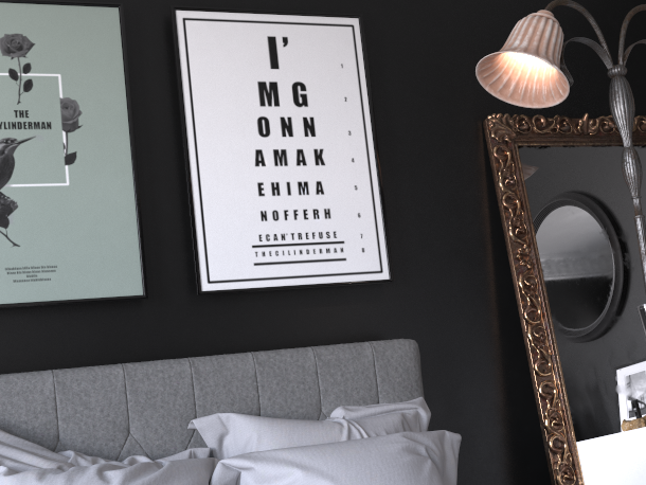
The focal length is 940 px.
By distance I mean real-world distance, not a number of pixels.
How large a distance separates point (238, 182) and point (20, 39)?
3.01 ft

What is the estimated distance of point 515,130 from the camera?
13.0 feet

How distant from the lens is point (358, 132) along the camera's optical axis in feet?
12.1

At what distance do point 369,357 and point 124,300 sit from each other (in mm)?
907

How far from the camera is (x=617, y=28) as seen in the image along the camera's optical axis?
439 cm

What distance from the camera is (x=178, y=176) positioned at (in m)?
3.41

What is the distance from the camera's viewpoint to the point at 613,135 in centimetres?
423

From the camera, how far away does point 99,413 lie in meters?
2.97

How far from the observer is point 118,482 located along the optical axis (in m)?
2.52

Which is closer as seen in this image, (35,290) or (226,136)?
(35,290)

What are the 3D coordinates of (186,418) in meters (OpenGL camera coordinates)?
(-0.45, -0.59, -3.09)

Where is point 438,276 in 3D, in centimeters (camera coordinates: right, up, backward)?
(46, -14, -379)

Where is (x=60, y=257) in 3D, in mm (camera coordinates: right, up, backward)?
(-890, -52, -3128)

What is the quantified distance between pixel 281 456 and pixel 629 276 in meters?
1.96

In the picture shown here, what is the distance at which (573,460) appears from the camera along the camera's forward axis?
12.1 ft

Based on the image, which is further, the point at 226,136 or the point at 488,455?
the point at 488,455

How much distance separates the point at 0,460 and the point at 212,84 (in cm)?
157

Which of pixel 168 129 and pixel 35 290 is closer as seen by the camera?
pixel 35 290

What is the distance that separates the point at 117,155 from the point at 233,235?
20.0 inches

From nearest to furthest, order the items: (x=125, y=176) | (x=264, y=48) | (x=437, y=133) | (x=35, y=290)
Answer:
(x=35, y=290), (x=125, y=176), (x=264, y=48), (x=437, y=133)

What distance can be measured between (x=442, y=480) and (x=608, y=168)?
1857mm

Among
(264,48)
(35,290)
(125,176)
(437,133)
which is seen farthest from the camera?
(437,133)

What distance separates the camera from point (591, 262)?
4.01m
